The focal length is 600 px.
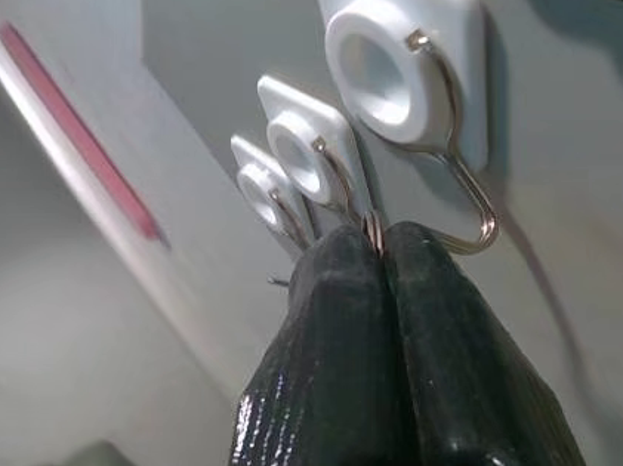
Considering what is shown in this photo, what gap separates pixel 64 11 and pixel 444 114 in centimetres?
33.9

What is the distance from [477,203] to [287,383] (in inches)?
3.03

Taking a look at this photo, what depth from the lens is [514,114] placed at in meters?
0.104

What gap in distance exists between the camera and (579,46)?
8.4 centimetres

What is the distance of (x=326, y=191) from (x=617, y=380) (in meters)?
0.088

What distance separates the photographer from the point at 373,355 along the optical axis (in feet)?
0.211

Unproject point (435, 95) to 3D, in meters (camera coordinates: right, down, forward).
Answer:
(0.023, -0.025, 0.106)

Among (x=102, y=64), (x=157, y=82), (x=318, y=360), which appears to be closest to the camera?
(x=318, y=360)

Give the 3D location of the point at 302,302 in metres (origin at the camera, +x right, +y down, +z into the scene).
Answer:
(-0.001, 0.008, 0.072)

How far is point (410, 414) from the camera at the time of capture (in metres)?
0.062

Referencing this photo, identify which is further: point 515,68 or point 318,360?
point 515,68

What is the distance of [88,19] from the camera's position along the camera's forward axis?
0.332 meters

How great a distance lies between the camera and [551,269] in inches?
4.78

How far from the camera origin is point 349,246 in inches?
3.33

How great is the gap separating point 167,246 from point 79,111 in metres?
0.165

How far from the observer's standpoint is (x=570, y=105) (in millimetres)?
92

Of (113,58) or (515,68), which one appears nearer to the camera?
(515,68)
